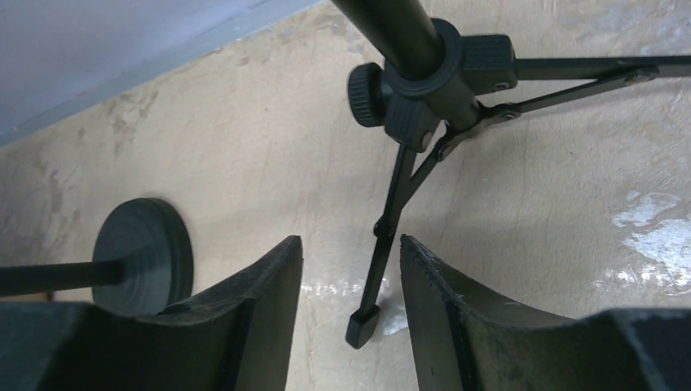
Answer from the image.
The distance between the lens and the surface at x=396, y=103 is 11 cm.
Of the surface at x=163, y=177 and the surface at x=281, y=45, the more remote from the camera is the surface at x=163, y=177.
The surface at x=218, y=146 appears at a camera distance of 24 cm.
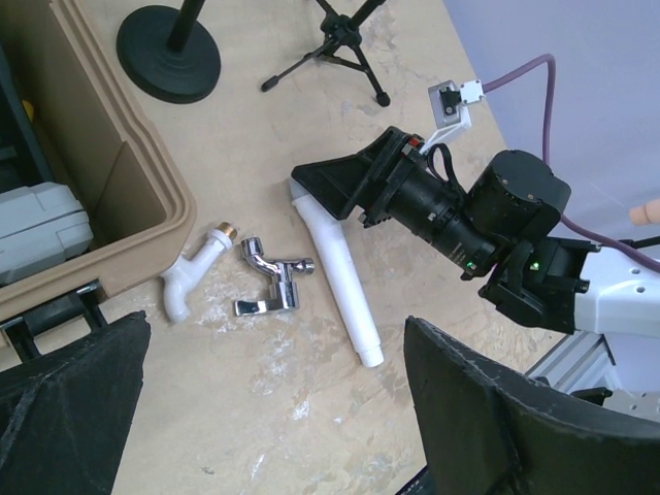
The distance between the lens and the surface at x=452, y=149 is 71 cm.
Of the surface at x=342, y=402 and the surface at x=631, y=355, the more remote from the camera is the surface at x=631, y=355.
The surface at x=45, y=254 appears at a camera distance of 24 cm.
